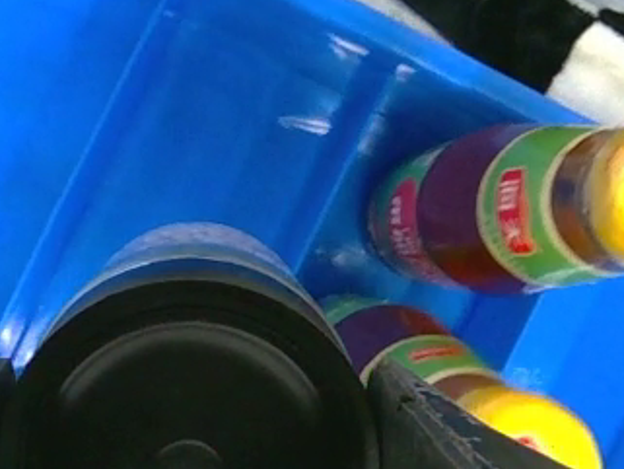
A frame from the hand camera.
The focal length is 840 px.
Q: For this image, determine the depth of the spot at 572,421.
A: 16.9 centimeters.
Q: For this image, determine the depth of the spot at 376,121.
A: 33.6 centimeters.
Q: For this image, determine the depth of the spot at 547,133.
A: 22.4 centimeters.
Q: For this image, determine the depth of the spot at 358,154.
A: 34.7 centimeters.
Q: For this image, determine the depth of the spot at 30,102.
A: 33.9 centimeters.
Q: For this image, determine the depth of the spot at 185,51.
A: 34.7 centimeters.
